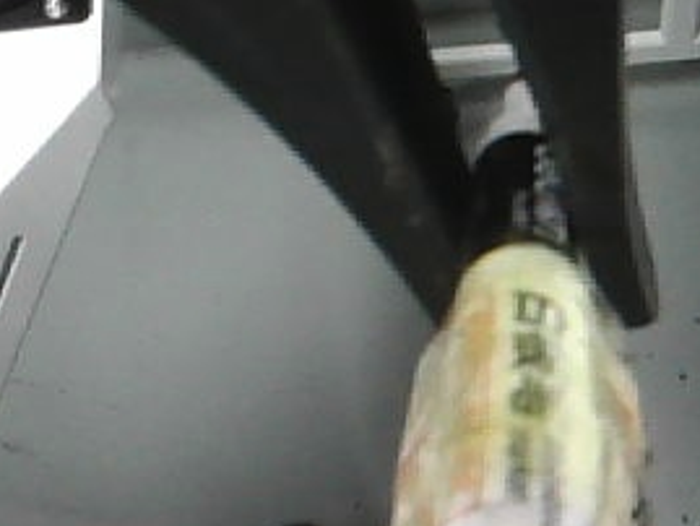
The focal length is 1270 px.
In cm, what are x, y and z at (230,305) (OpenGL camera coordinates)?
(-11.8, -4.3, -131.2)

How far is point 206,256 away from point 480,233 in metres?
1.21

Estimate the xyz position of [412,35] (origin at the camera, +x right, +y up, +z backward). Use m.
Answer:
(0.008, 0.030, -0.171)

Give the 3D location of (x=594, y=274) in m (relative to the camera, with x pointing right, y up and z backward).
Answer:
(0.030, -0.001, -0.155)

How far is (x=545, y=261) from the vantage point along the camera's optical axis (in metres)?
0.14

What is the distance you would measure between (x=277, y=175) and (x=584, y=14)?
125.4cm

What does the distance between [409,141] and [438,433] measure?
0.04m

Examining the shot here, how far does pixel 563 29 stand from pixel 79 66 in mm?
363

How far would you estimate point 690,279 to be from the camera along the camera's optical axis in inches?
47.99

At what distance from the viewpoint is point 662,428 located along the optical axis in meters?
1.15

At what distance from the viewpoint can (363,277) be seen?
1.30 meters

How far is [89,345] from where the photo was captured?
1317mm

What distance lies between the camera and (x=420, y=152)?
154 millimetres

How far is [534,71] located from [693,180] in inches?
46.63

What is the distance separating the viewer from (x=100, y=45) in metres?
0.48

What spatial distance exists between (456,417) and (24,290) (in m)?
0.43

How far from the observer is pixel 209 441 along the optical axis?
1.24m

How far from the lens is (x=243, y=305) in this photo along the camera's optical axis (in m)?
1.31
